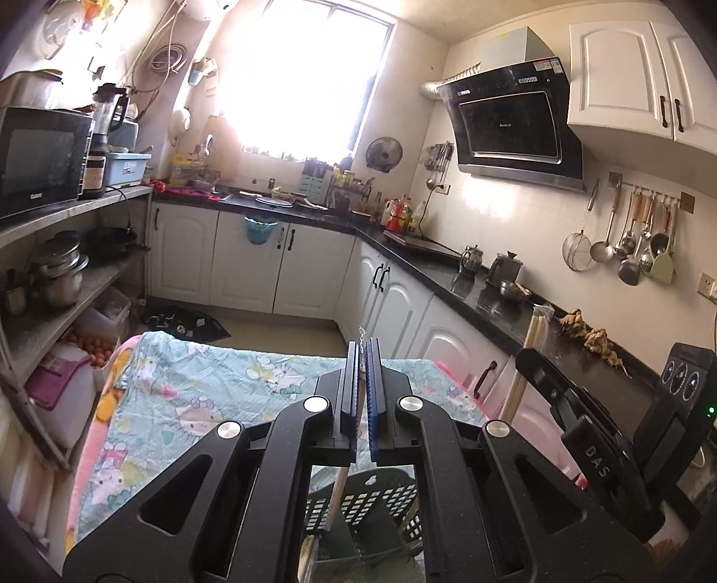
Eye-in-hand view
Distance from camera: which is greater, the spot at pixel [161, 153] or the spot at pixel [581, 378]?

The spot at pixel [161, 153].

Distance from camera: which is greater, the spot at pixel [373, 321] or the spot at pixel [490, 466]?

The spot at pixel [373, 321].

Distance from camera: which is greater, the spot at pixel [215, 136] or the spot at pixel [204, 196]?

The spot at pixel [215, 136].

